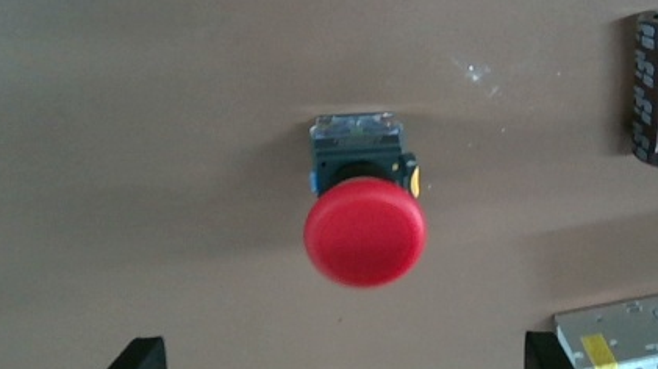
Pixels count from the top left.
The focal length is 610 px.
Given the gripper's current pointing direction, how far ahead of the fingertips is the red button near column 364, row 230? roughly 2.7 centimeters
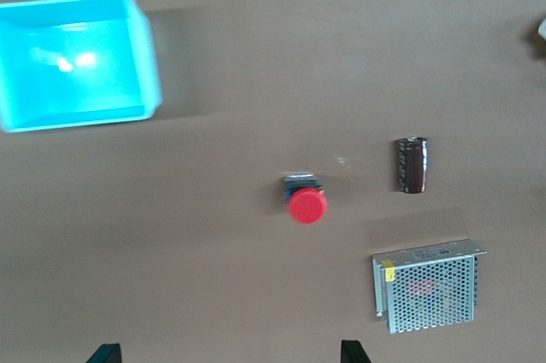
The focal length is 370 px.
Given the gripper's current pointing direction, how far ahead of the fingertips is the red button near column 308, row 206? roughly 22.0 centimeters
